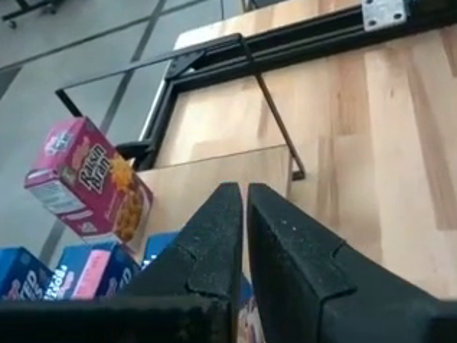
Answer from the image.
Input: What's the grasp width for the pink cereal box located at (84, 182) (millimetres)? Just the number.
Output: 80
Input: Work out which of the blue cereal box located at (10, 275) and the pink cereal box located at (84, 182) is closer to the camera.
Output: blue cereal box
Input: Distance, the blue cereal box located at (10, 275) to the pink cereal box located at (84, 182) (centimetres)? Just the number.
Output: 10.5
